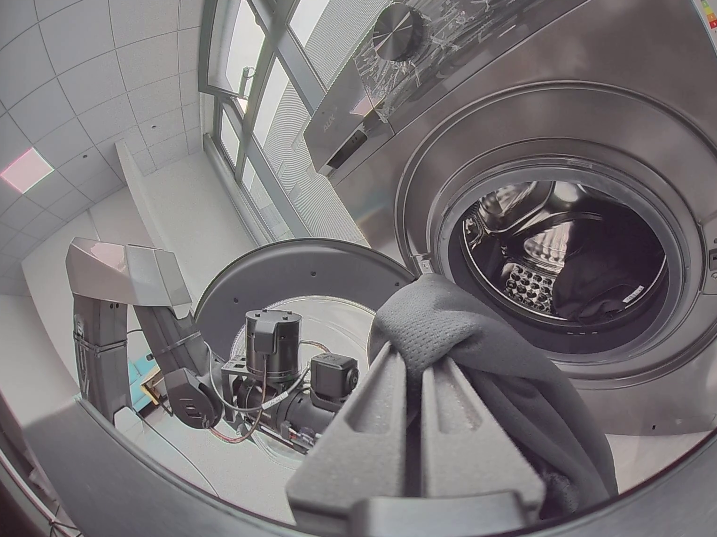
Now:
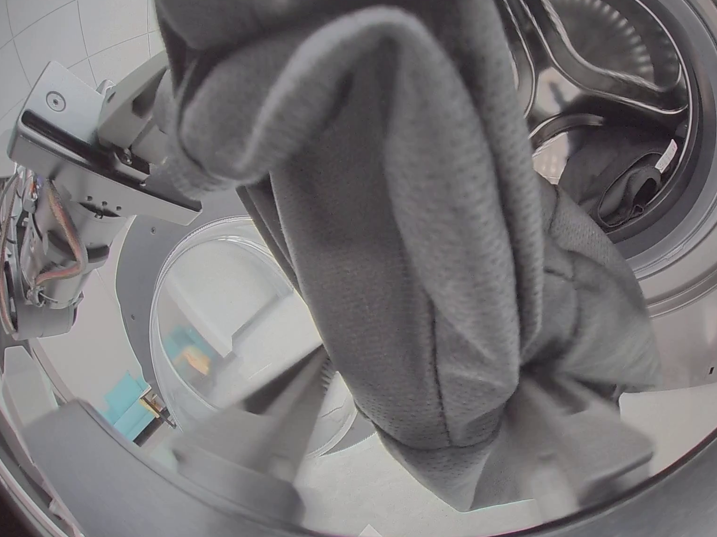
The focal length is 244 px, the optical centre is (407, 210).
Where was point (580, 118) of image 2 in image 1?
[586, 214]
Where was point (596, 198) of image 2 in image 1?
[580, 303]
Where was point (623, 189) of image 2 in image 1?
[598, 307]
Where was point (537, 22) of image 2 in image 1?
hidden
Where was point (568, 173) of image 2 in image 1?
[565, 272]
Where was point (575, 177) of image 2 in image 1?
[570, 277]
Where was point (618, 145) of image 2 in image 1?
[607, 262]
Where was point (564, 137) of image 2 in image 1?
[570, 225]
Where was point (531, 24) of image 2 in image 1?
hidden
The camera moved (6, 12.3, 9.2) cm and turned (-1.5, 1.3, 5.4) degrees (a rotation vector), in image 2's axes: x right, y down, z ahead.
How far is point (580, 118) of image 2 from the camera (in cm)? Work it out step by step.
In image 1: (586, 214)
Lens distortion: too large to triangulate
Depth by eye: about 36.2 cm
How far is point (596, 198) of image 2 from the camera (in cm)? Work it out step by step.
In image 1: (580, 303)
Lens distortion: too large to triangulate
Depth by eye: about 22.9 cm
